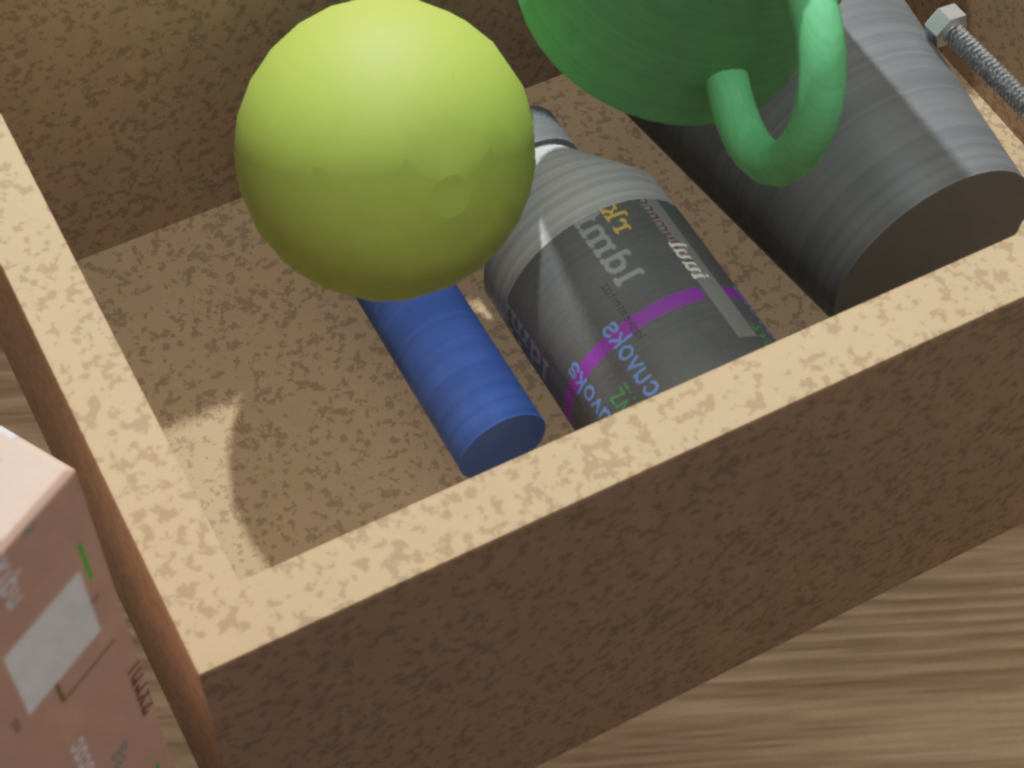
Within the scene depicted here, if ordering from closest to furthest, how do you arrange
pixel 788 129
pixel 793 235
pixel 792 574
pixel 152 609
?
pixel 152 609 < pixel 788 129 < pixel 792 574 < pixel 793 235

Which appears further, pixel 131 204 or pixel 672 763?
pixel 131 204

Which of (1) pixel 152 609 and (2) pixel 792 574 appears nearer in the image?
(1) pixel 152 609

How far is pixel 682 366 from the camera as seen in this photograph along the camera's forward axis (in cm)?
43.4

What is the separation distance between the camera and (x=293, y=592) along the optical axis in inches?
12.86

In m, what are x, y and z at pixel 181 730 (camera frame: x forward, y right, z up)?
(0.438, -0.078, -0.081)

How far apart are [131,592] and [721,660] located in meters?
0.140

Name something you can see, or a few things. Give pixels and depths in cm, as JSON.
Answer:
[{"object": "cylinder", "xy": [458, 378], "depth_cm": 46.5}]

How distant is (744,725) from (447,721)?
0.291 feet

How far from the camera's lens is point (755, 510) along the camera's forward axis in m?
0.383

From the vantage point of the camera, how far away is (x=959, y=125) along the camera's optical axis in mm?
453

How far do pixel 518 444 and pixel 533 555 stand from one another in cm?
12.5

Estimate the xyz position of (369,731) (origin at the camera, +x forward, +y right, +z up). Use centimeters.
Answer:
(37.2, -2.8, -6.9)

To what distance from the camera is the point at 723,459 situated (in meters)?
0.356

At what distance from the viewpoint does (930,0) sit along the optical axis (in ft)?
1.830

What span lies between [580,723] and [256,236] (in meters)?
0.173

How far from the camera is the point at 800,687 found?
1.475ft

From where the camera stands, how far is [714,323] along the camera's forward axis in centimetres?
44.1
